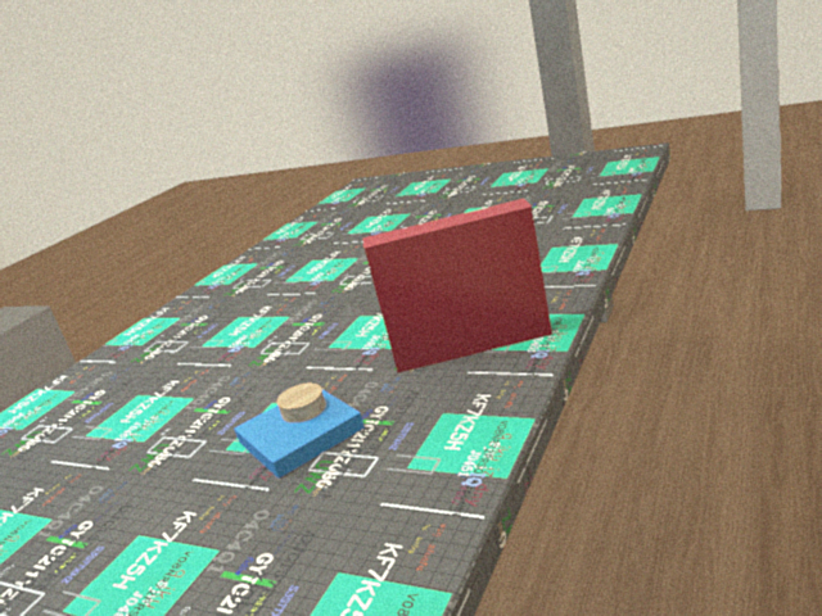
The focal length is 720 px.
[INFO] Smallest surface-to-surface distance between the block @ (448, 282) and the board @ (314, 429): 67 millimeters
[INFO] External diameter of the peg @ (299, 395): 37 millimeters
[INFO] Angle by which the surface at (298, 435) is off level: 0 deg
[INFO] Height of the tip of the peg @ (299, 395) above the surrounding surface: 14 millimeters
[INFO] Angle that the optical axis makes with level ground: 23 deg
